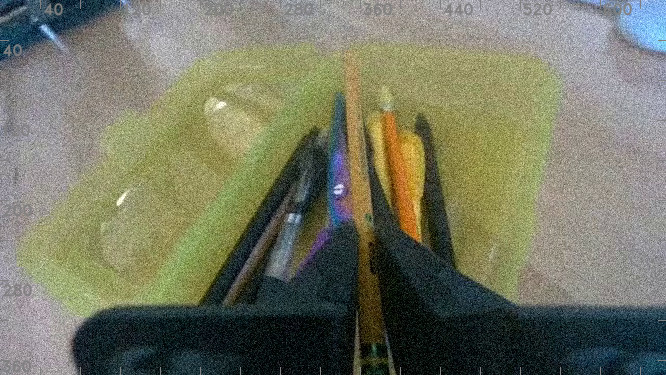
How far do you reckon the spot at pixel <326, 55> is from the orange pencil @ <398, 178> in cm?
17.9cm
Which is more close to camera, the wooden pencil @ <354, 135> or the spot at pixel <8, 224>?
the wooden pencil @ <354, 135>
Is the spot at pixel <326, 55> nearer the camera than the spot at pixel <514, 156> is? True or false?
false
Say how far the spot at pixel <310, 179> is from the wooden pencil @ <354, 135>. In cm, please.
6.7cm
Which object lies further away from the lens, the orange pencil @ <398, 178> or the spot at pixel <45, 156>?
the spot at pixel <45, 156>
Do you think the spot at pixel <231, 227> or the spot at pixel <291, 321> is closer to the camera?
the spot at pixel <291, 321>
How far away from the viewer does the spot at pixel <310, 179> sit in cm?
18.5cm
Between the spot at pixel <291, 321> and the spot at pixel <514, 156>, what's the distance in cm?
19.0cm
